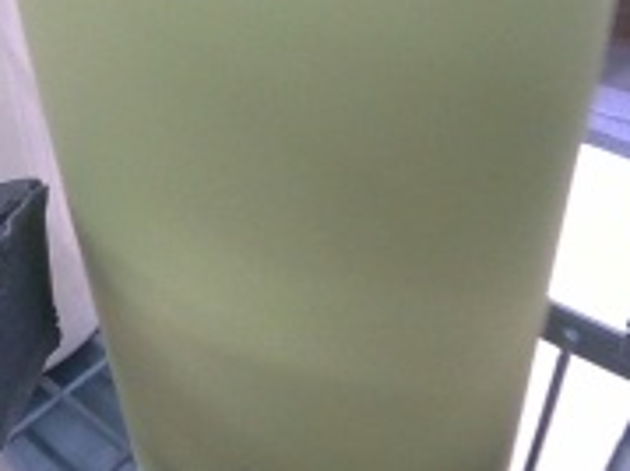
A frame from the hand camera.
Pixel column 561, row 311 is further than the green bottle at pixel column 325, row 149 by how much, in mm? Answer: 97 mm.
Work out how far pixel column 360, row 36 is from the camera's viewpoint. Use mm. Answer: 65 mm.
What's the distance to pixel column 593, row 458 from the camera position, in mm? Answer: 251 mm.
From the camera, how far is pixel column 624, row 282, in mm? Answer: 312 mm.
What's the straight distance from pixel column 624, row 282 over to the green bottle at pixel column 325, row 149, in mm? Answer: 281 mm.
